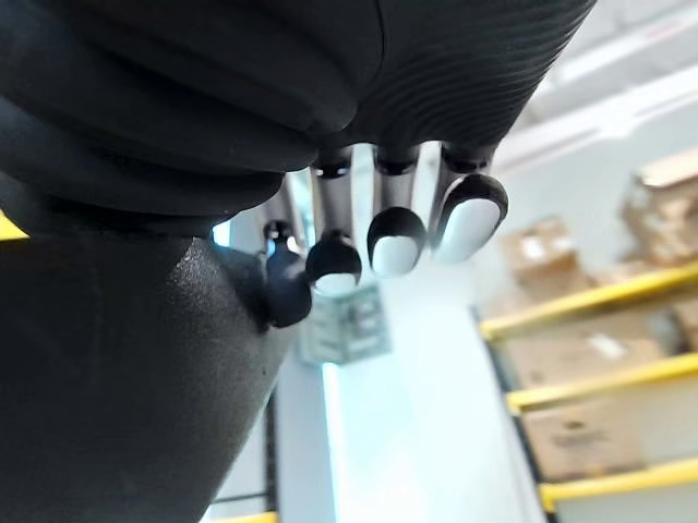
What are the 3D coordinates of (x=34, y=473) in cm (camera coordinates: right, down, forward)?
(-5.5, 3.5, 5.8)

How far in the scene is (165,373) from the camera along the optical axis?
62mm

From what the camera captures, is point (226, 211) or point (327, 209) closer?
point (226, 211)

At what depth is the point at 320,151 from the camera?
0.096 meters

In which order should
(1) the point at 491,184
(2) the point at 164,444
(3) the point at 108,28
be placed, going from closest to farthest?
(3) the point at 108,28
(2) the point at 164,444
(1) the point at 491,184

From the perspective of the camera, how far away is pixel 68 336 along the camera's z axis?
1.93 inches

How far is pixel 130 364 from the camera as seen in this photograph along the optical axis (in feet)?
0.185

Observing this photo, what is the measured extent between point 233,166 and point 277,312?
4.7 centimetres

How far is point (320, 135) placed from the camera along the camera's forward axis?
0.270ft

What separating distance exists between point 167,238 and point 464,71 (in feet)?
0.217

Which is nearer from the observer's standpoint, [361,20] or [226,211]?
[361,20]

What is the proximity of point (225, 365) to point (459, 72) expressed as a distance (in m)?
0.077

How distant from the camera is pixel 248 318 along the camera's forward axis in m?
0.081

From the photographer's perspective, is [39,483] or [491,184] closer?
[39,483]

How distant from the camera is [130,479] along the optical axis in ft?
0.216

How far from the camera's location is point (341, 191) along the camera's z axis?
0.378 feet

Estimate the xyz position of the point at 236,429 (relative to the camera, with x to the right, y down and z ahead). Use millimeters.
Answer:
(-25, 36, 77)

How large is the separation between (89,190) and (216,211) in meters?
0.022

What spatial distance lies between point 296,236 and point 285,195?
0.052 ft

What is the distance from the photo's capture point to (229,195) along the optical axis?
0.070m

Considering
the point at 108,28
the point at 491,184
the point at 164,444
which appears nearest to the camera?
the point at 108,28

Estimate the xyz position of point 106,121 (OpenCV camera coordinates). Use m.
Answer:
(-0.035, -0.023, 0.048)

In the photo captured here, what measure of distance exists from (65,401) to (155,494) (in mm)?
36
